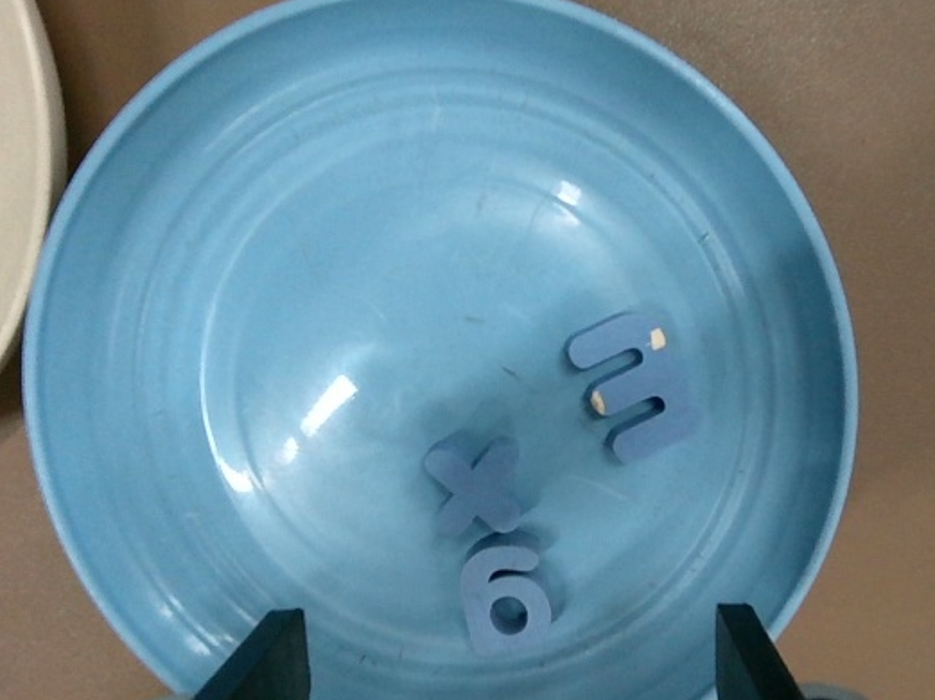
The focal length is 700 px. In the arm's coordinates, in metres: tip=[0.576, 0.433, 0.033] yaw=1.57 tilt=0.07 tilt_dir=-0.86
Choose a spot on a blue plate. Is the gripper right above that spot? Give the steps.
Blue plate: pixel (331, 253)
Where the gripper would land: (520, 571)
Error right in the image: about -0.048 m
Error up in the image: about 0.086 m
Image right, in the arm's axes = (cos(yaw), sin(yaw)) = (cos(1.57), sin(1.57)) = (0.001, 1.000)
Image up, in the arm's axes = (-sin(yaw), cos(yaw)) = (-1.000, 0.001)
Move = error right * image right + error up * image up = -0.048 * (0.001, 1.000) + 0.086 * (-1.000, 0.001) = (-0.086, -0.048) m
Goal = tip + move = (0.576, 0.433) + (-0.086, -0.048) = (0.490, 0.385) m
Length of the move = sqrt((-0.086)^2 + (-0.048)^2) = 0.098 m
Lined up (within 0.02 m)? 0.098 >= 0.02, so no
